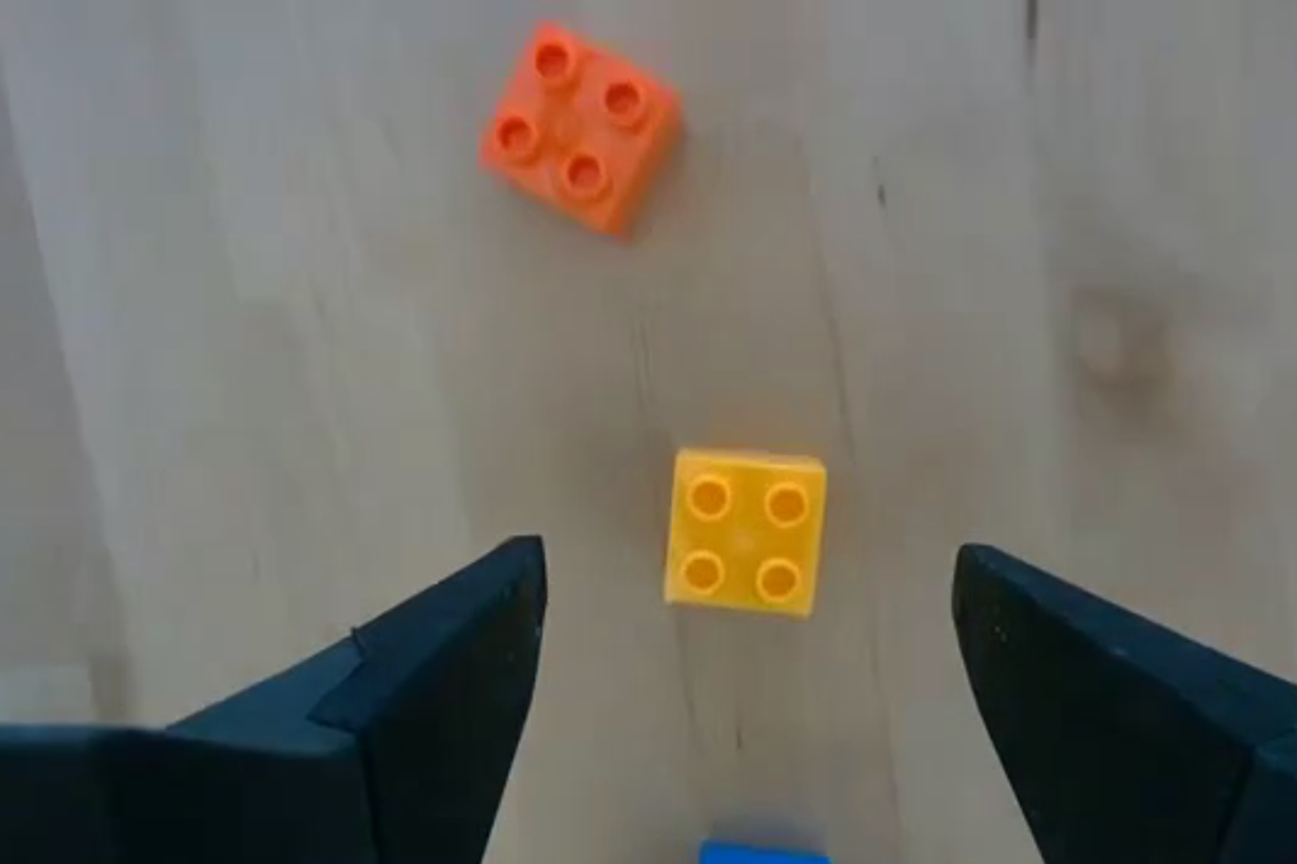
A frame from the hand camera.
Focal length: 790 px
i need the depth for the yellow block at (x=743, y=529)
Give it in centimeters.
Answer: 16.6 cm
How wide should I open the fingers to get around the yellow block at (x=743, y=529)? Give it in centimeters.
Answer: 3.2 cm
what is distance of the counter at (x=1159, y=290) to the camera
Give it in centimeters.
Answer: 17.4 cm
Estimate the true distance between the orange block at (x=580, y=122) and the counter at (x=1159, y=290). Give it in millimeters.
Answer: 132 mm
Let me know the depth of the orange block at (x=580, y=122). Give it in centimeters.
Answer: 16.1 cm
